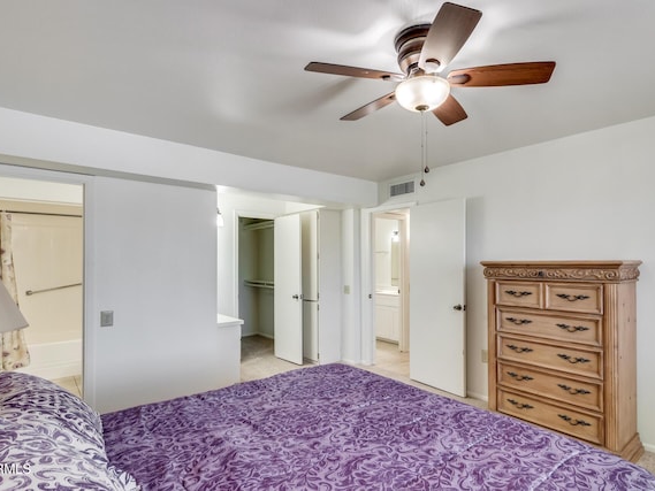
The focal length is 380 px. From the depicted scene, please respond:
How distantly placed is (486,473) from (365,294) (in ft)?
11.6

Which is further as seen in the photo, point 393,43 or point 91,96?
point 91,96

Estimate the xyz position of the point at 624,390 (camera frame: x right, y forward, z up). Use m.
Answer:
(1.98, 2.58, -0.97)

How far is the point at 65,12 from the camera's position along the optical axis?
1.49 metres

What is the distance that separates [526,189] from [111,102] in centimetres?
327

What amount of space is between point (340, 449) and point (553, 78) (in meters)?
2.19

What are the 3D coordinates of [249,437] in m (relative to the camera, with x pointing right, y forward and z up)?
(-0.31, 1.51, -0.77)

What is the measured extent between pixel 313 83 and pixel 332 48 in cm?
35

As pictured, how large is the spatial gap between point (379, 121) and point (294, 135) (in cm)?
68

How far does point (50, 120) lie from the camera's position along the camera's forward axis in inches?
99.7

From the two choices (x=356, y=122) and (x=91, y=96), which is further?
(x=356, y=122)

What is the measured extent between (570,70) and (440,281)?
225 cm

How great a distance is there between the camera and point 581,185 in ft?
9.96

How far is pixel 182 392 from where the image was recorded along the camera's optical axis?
3389 mm

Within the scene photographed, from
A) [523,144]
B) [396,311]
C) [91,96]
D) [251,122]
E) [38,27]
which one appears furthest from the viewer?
[396,311]

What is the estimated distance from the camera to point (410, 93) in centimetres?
167

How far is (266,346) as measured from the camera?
589 centimetres

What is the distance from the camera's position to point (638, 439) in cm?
271

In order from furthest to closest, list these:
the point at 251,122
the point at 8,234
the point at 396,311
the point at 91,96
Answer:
the point at 396,311, the point at 8,234, the point at 251,122, the point at 91,96

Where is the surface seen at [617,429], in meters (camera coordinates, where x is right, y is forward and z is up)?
(1.86, 2.48, -1.18)

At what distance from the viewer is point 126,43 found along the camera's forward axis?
1710 mm

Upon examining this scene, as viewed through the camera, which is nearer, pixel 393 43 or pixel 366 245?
pixel 393 43

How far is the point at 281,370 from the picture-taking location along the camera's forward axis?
4.62 m
